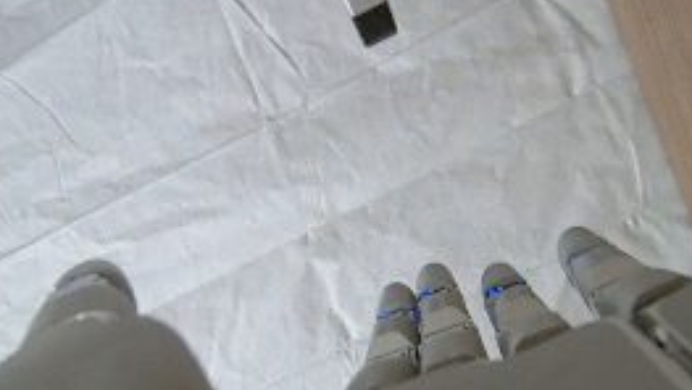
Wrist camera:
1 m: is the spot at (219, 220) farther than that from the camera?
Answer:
no
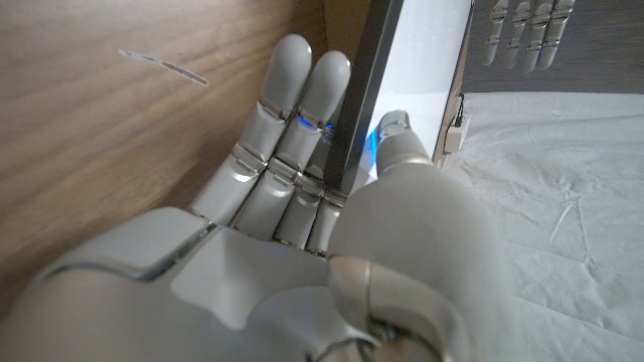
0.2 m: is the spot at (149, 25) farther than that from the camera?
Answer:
no
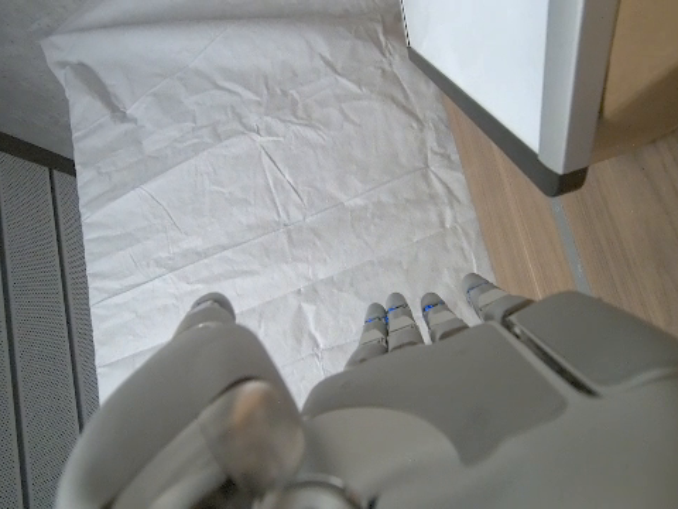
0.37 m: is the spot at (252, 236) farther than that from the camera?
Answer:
yes
